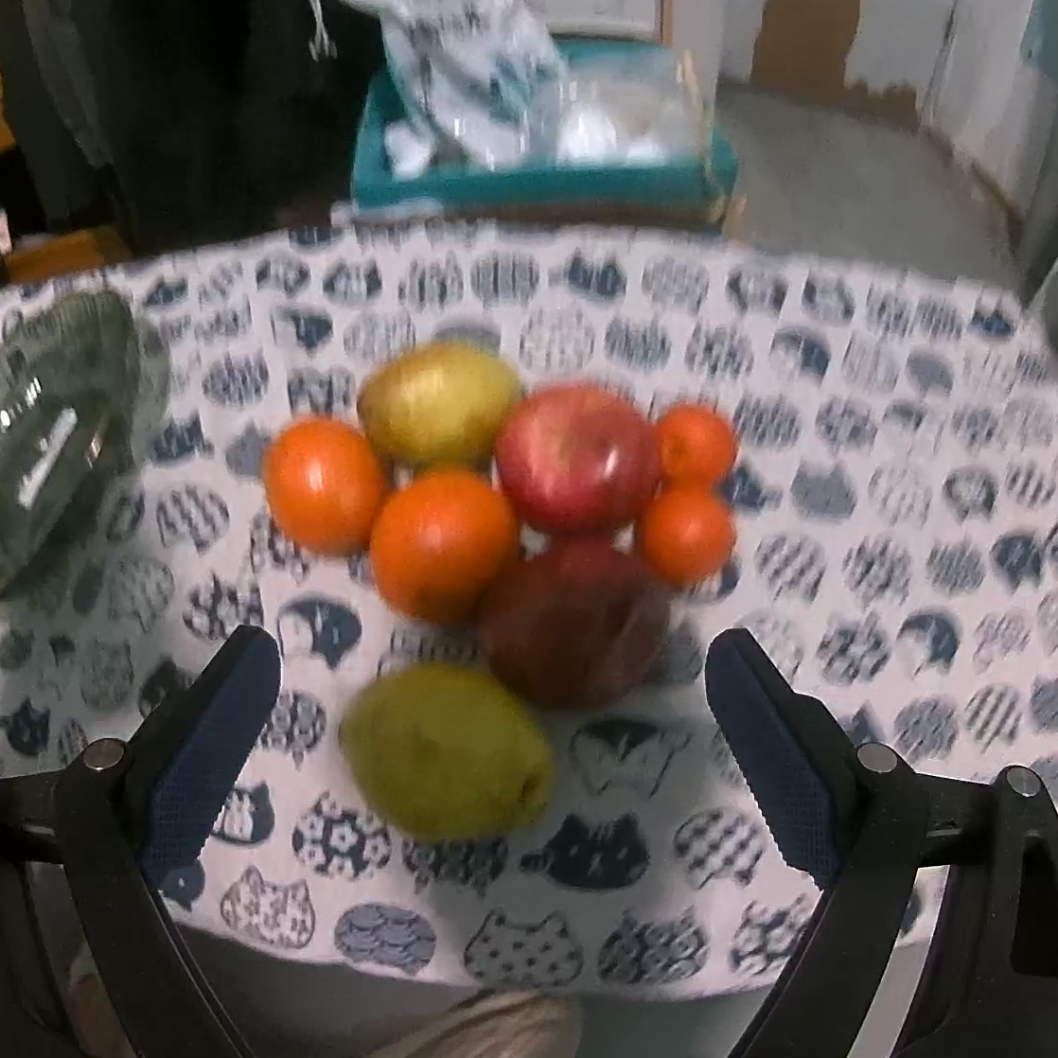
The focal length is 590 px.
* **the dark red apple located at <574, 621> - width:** 6.7 cm
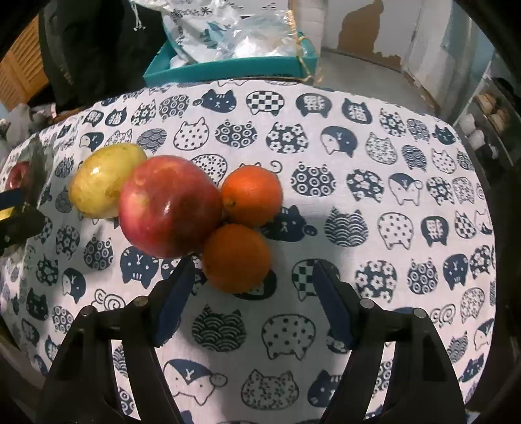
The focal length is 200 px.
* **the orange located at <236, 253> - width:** 4.2 cm
